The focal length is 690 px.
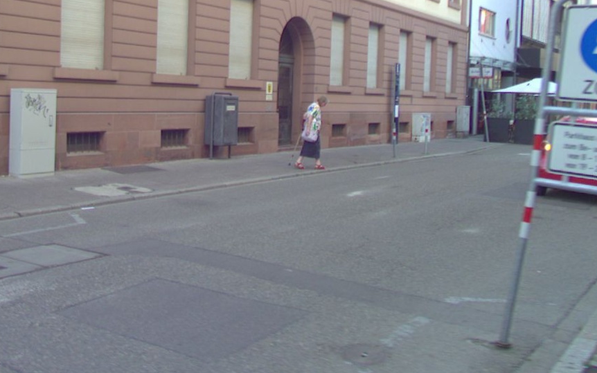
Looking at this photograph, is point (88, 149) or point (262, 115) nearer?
point (88, 149)

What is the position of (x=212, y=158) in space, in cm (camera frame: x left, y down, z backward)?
(198, -62, -1580)

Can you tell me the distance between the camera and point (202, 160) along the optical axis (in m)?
15.8

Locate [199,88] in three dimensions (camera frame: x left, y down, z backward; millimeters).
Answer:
(2252, -2167, -15579)

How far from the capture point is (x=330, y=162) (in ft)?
57.8

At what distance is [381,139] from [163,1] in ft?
39.7

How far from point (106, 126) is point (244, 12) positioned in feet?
19.4

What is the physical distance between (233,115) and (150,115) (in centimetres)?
236

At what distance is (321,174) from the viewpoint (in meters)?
15.6

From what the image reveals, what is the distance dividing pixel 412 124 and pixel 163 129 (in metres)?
14.7

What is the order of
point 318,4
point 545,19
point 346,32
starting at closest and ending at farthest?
point 318,4 < point 346,32 < point 545,19

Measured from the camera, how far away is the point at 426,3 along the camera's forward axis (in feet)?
92.2

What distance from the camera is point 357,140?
2313 centimetres

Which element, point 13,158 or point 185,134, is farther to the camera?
point 185,134

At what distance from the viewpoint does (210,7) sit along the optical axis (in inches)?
618

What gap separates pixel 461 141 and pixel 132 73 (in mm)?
17813

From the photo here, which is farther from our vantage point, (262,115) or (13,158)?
(262,115)

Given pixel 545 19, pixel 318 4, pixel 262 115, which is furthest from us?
pixel 545 19

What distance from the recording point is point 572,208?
12167 mm

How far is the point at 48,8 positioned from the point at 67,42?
0.90 metres

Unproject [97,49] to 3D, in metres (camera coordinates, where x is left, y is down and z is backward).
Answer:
(3.90, -2.60, -12.98)

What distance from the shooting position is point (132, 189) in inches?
447

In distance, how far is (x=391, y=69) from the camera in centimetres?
2537
